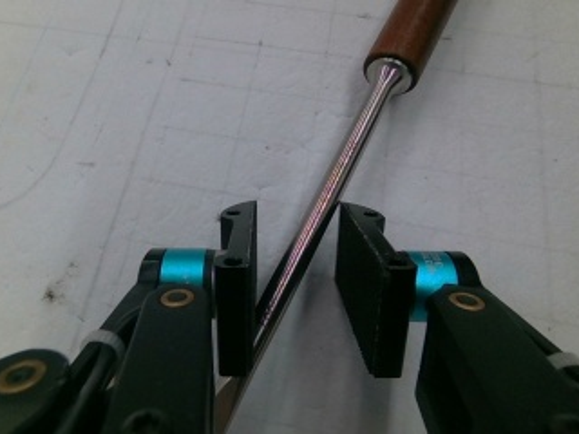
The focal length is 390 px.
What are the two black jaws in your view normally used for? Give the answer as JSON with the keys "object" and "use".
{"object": "black gripper jaws", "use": "grasping and holding objects"}
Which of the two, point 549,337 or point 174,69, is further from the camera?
point 174,69
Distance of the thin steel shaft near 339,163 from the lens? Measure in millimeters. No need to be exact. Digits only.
98
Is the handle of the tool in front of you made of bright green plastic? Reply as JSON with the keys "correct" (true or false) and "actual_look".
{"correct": false, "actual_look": "reddish-brown, like wood"}
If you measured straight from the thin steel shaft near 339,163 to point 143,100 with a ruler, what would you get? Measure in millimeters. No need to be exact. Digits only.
75
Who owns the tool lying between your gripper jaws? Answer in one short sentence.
I can't tell from the photo who owns it.
